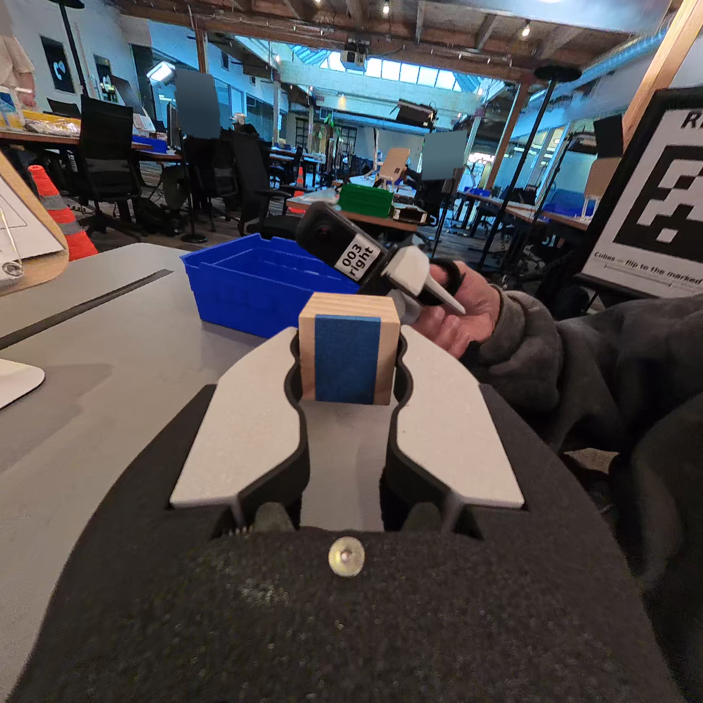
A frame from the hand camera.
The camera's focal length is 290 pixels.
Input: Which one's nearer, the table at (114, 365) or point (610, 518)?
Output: point (610, 518)
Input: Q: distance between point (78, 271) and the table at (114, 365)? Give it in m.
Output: 0.34
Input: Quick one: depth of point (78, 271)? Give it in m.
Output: 0.55
